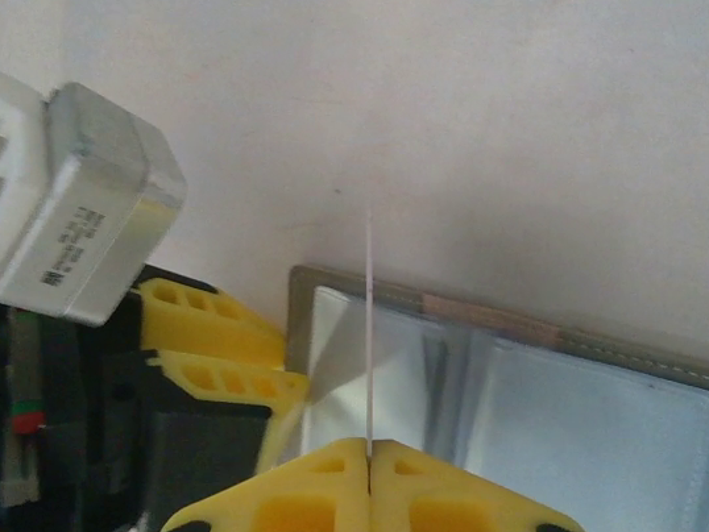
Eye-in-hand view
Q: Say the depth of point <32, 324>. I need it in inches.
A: About 5.4 in.
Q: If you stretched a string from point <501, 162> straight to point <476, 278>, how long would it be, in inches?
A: I get 1.4 in.
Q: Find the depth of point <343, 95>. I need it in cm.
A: Close to 18.2 cm.
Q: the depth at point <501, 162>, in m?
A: Maybe 0.147 m.
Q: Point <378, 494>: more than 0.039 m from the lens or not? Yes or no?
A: Yes
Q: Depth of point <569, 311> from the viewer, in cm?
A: The depth is 13.7 cm.
